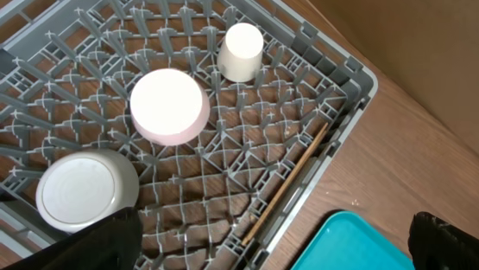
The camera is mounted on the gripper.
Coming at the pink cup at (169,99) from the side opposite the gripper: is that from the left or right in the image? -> Left.
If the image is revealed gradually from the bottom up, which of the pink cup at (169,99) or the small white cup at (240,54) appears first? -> The pink cup.
